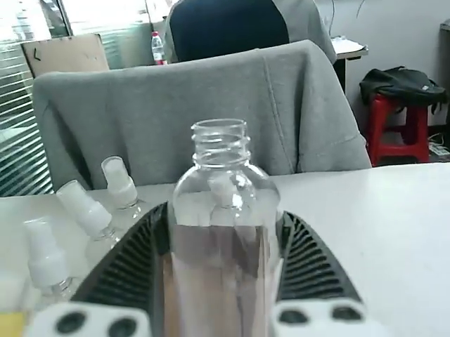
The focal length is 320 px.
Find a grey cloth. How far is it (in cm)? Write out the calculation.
Pixel: (135, 114)
Edge pixels: (39, 127), (348, 104)
Apparent size = √((348 − 39)² + (127 − 104)²) = 310 px
True size ≈ 48.2 cm
Depth = focal length × true size / apparent size = 320 × 48.2 / 310 = 49.8 cm
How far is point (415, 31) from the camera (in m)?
1.730
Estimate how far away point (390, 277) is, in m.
0.319
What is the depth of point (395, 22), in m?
1.720
